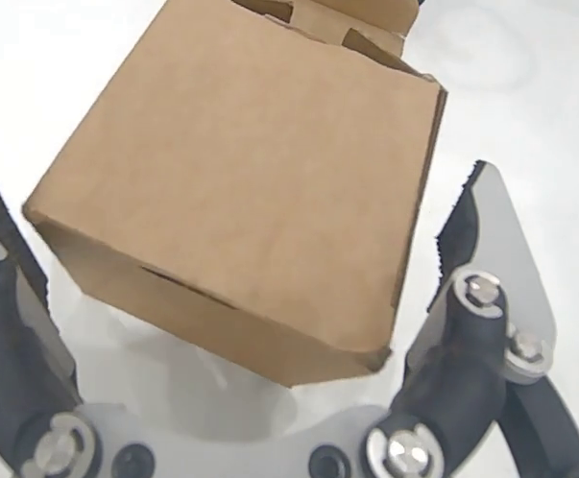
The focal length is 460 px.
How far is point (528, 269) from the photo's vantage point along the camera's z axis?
0.098 m

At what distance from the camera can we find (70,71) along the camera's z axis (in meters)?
0.190

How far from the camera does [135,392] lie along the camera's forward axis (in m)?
0.157

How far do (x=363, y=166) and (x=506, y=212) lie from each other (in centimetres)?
3.3

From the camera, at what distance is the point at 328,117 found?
11.5cm

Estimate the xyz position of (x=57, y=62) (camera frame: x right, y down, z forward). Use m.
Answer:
(-0.106, -0.078, 0.189)

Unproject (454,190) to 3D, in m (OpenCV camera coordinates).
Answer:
(0.074, -0.022, 0.215)

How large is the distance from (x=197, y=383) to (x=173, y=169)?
8.7 cm

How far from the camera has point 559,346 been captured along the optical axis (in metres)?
0.200

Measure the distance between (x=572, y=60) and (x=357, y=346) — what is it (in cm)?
25.2

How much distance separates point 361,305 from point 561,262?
0.148 meters

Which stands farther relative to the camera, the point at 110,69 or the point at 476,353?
the point at 110,69

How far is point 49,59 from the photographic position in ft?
0.620

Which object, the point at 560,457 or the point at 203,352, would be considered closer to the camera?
the point at 560,457

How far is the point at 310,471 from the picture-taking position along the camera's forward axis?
6.4cm

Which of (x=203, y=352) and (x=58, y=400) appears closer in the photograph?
(x=58, y=400)

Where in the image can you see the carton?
[236,176]

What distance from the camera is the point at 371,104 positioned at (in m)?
0.119
